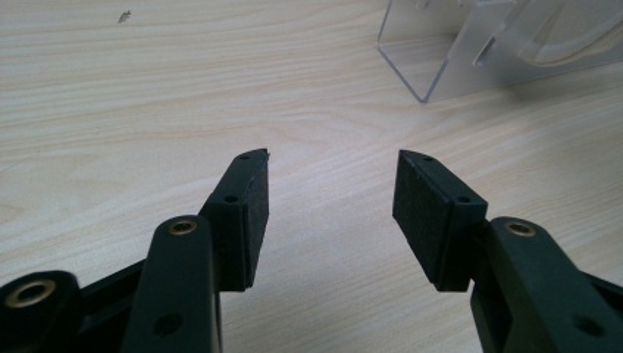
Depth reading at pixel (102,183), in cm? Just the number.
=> 15.2
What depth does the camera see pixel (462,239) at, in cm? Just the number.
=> 7.9
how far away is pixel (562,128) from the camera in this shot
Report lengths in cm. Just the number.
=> 22.0
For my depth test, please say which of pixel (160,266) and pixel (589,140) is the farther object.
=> pixel (589,140)
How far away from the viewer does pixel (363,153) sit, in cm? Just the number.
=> 18.3
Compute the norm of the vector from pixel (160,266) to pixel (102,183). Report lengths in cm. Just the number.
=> 11.7
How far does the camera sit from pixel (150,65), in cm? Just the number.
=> 20.1
